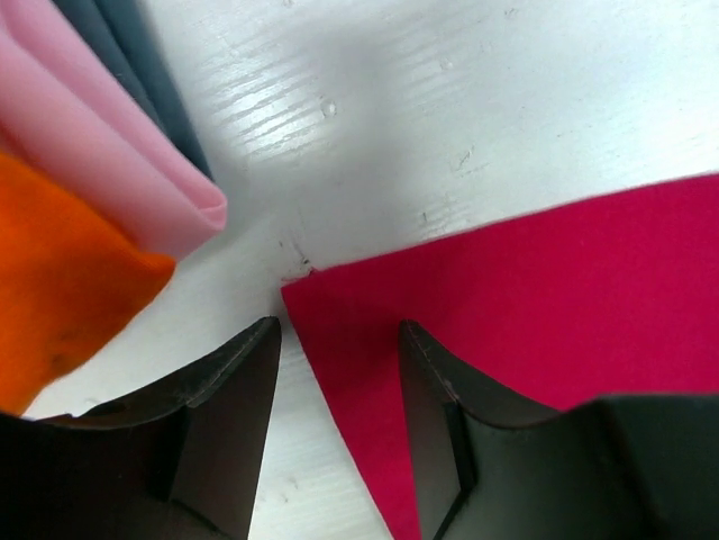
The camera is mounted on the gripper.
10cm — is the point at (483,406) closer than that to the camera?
Yes
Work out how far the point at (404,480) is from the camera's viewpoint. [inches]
7.0in
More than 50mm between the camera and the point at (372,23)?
Yes
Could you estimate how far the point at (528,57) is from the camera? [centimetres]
12.0cm
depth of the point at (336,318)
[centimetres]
14.8cm
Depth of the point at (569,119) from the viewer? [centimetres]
12.6cm
